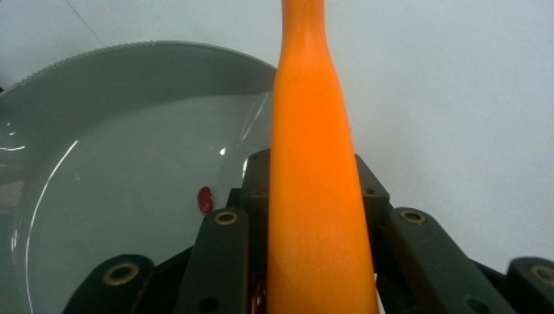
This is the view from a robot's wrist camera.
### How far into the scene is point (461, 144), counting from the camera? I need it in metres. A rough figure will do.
0.15

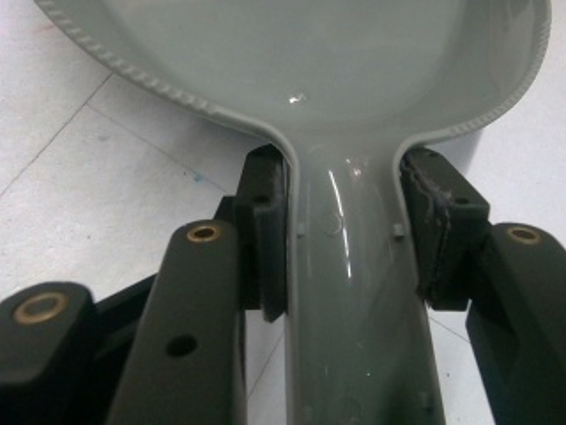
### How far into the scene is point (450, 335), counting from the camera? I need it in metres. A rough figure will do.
0.13

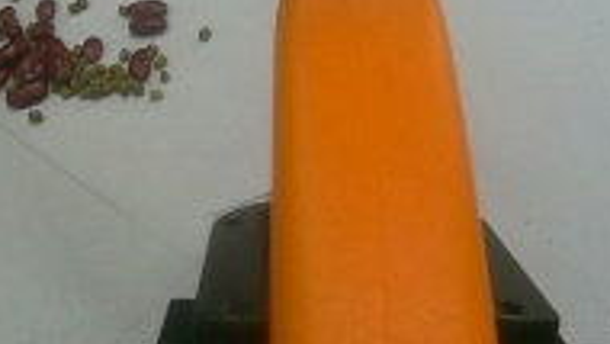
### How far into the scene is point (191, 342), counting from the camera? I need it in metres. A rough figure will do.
0.08

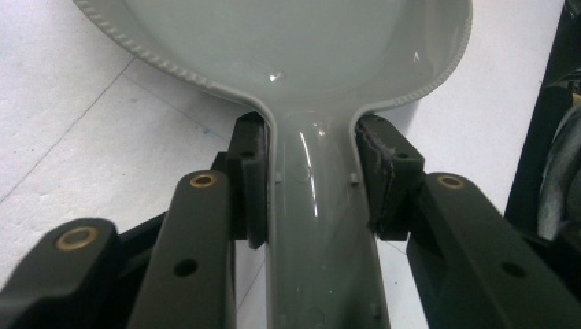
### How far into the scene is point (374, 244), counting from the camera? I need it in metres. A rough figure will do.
0.09

